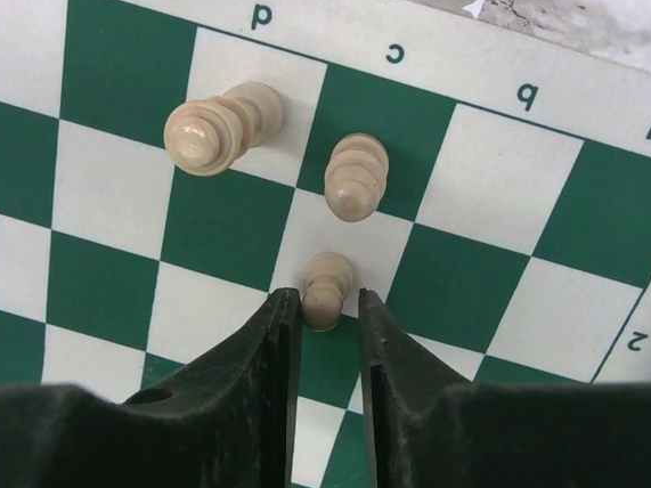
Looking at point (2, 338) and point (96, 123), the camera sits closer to point (96, 123).
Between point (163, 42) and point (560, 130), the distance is 11.3 cm.
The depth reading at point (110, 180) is 15.5 cm.
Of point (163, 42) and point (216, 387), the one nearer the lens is point (216, 387).
